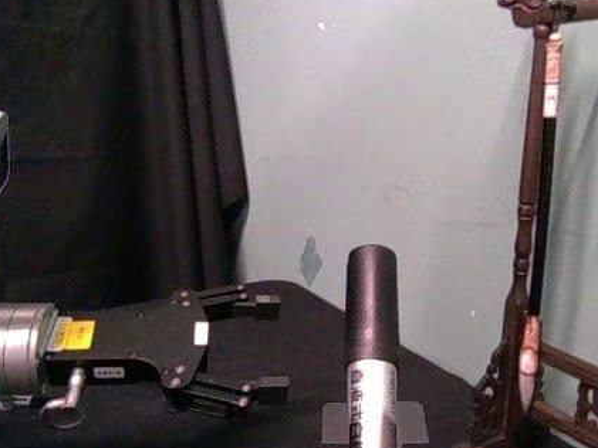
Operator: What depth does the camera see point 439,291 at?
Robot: About 22.8 in from the camera.
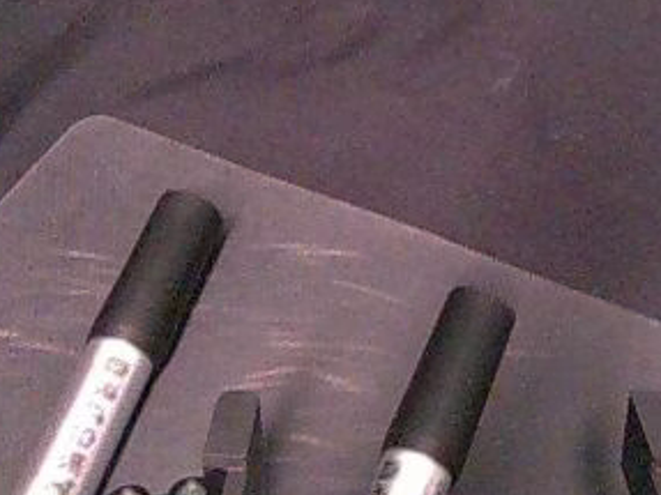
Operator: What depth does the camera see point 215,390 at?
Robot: About 9.4 in from the camera.
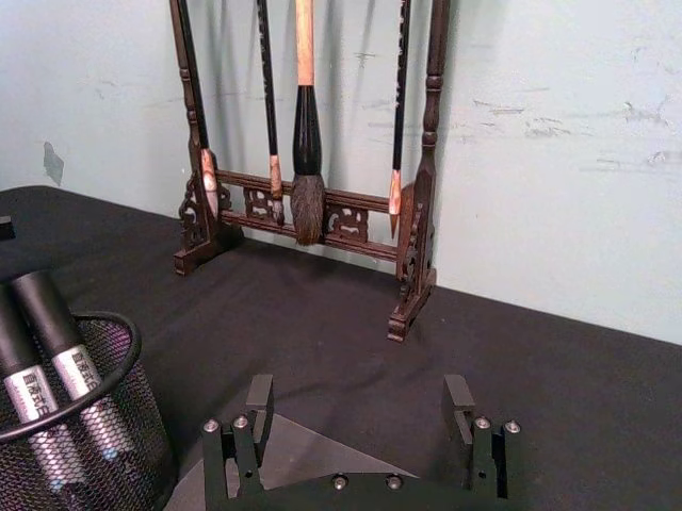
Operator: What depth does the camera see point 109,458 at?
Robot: About 7.7 in from the camera.
